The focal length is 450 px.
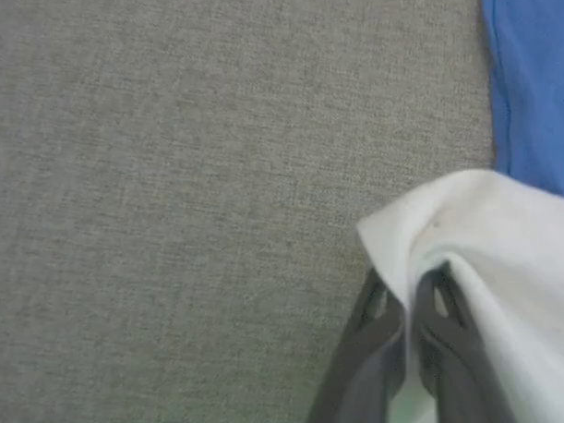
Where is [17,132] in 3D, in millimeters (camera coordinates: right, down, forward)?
(-78, -24, 157)

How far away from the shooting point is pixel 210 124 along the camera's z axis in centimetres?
15.2

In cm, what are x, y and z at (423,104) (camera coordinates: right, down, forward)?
(4.8, -3.7, 14.9)

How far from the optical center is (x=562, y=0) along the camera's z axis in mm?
163

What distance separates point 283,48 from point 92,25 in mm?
63

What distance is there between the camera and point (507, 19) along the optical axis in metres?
0.159

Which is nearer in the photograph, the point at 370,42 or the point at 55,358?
the point at 55,358

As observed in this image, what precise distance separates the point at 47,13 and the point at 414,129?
0.128 metres

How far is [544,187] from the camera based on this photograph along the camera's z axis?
0.135 meters

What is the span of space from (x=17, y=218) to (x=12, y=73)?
0.161 feet

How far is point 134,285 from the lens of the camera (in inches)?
5.46

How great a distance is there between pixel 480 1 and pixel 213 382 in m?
0.163

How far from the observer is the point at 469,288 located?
0.284ft

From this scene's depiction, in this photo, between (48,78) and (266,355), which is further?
(48,78)

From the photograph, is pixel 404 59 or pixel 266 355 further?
pixel 404 59

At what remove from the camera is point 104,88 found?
15.9cm

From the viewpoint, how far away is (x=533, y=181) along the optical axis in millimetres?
136

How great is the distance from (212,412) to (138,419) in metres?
0.019

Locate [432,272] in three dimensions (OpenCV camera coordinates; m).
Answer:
(0.030, 0.013, 0.089)

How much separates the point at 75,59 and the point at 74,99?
0.049 feet

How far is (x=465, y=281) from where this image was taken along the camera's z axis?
8.7 cm
